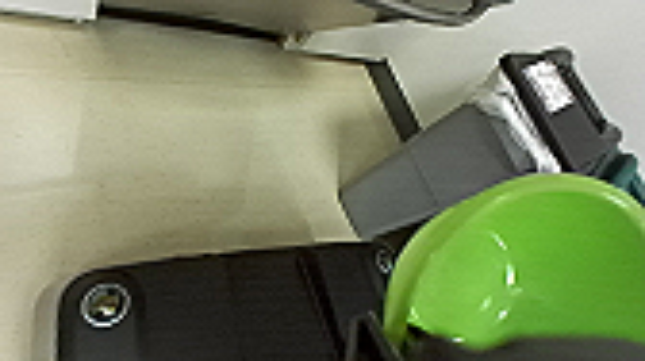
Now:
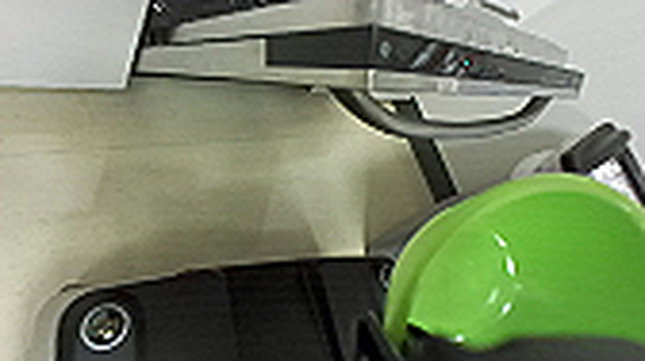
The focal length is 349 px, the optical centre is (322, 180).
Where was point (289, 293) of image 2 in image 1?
[288, 282]
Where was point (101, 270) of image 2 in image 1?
[100, 264]
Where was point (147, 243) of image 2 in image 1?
[146, 238]
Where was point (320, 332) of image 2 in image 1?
[319, 319]
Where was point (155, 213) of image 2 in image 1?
[154, 208]
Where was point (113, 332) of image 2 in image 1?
[113, 309]
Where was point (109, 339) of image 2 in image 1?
[109, 316]
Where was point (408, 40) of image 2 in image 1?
out of view
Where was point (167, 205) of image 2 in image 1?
[165, 201]
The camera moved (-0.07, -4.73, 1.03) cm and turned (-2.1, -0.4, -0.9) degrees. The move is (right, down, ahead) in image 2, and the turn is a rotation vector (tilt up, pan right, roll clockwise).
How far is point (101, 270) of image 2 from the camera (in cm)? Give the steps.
Same point in image 1: (100, 264)
Lens distortion: small
With the camera's turn undone = (100, 264) rotated by (2.1, 0.4, 0.9) degrees = (104, 247)
Disparity in y = 247 − 270 = -23 px
Pixels from centre = 247 − 180 = 67 px
Depth = (focal length × move down − pixels from centre × move ahead) ÷ disparity = (349 × (-4.73) − 67 × 1.03) ÷ (-23) = (-1650.77 − 69.01) ÷ (-23) = -1719.78 ÷ (-23) = 74.8 cm
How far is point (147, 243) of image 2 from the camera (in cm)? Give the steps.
Same point in image 1: (146, 238)
Lens distortion: small
With the camera's turn undone = (146, 238) rotated by (2.1, 0.4, 0.9) degrees = (149, 222)
Disparity in y = 222 − 243 = -21 px
Pixels from centre = 222 − 180 = 42 px
Depth = (focal length × move down − pixels from centre × move ahead) ÷ disparity = (349 × (-4.73) − 42 × 1.03) ÷ (-21) = (-1650.77 − 43.26) ÷ (-21) = -1694.03 ÷ (-21) = 80.7 cm
